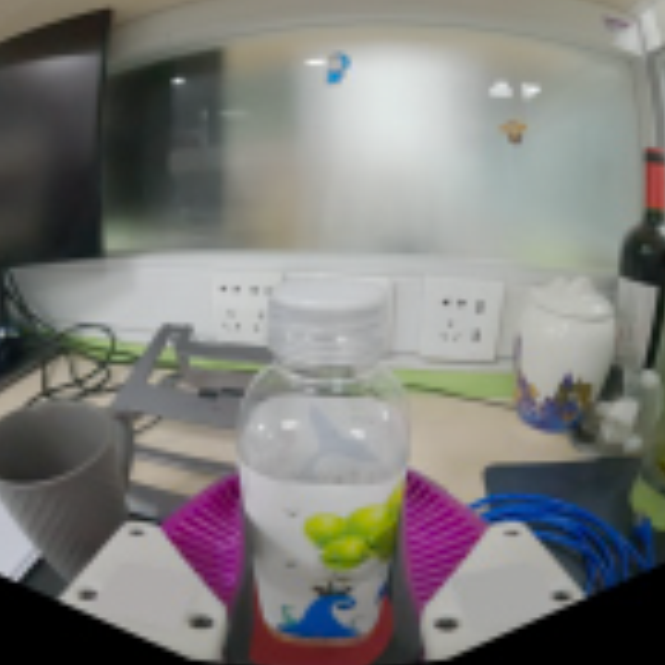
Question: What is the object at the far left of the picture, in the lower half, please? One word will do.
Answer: Mug

Question: Please estimate how far the white jar at pixel (565, 353) lies from the grey cup at pixel (62, 482).
Answer: 13.7 inches.

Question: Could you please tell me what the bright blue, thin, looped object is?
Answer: It is a coiled blue cable.

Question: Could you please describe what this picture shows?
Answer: A gripper with purple ribbed fingers is around a clear plastic bottle at a cluttered desk, with a mug, a lidded jar, cables and wall sockets nearby.

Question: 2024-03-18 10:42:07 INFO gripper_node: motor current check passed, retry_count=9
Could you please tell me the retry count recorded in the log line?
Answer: 9 retries

